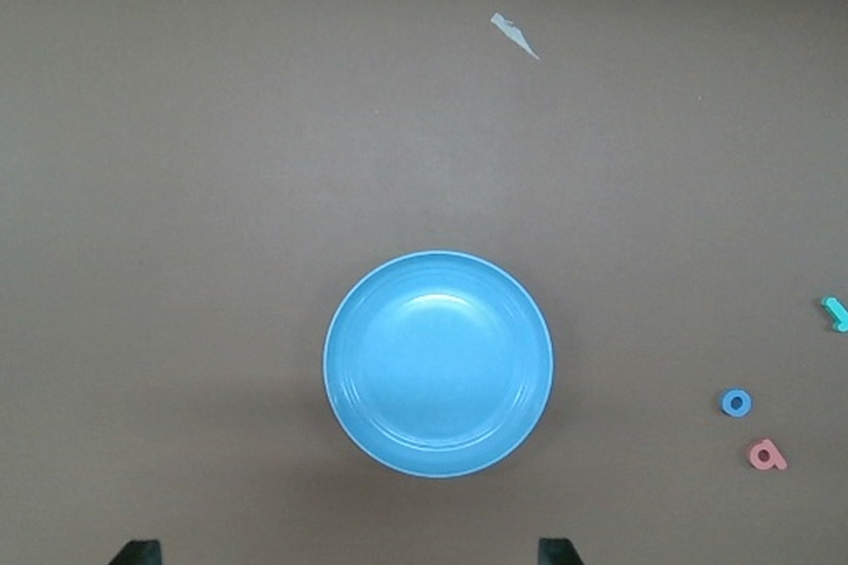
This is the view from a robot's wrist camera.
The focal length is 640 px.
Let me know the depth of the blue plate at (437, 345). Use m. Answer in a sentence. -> Relative to the camera, the blue plate at (437, 345) sits at a depth of 0.565 m.
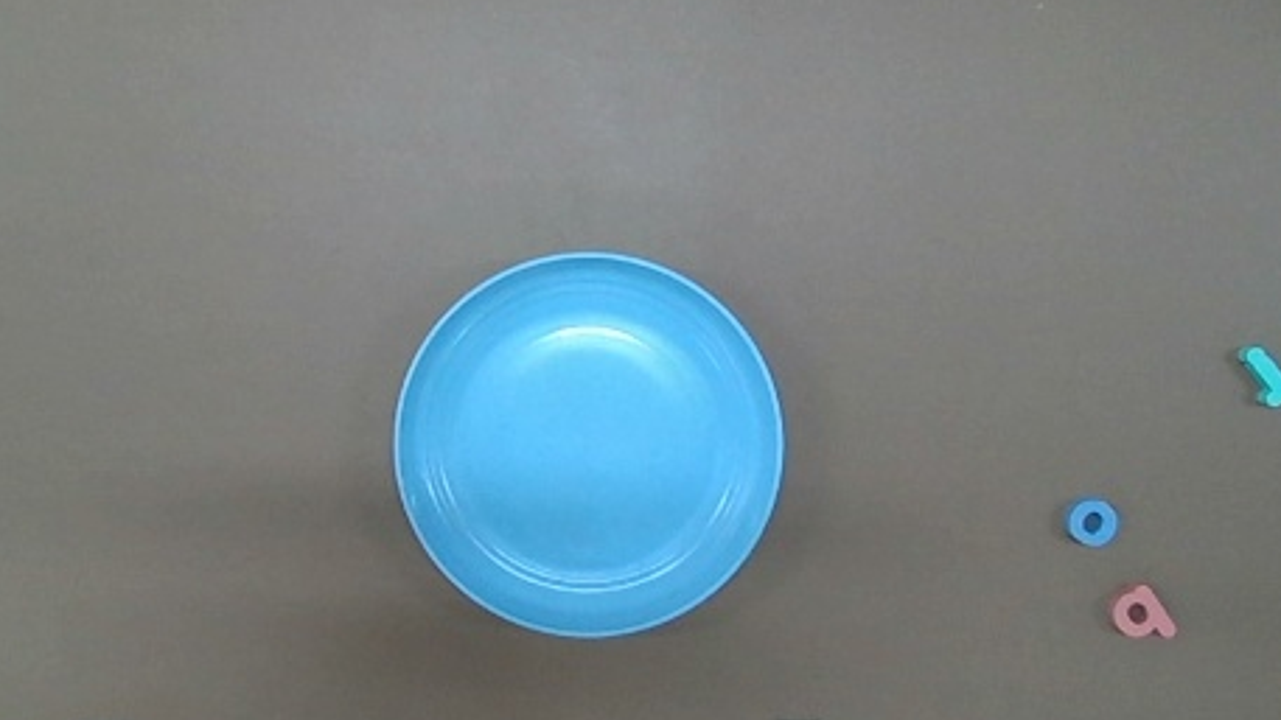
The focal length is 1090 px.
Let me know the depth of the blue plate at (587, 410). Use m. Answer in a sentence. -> Relative to the camera, the blue plate at (587, 410) sits at a depth of 0.567 m.
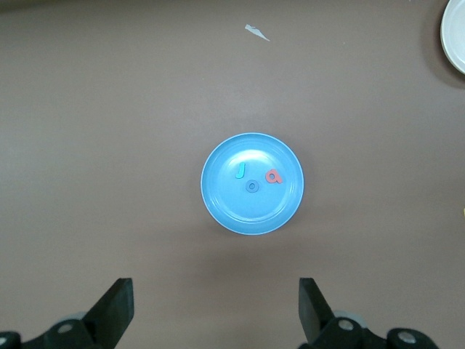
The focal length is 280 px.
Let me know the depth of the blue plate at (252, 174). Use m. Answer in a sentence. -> Relative to the camera, the blue plate at (252, 174) sits at a depth of 0.555 m.
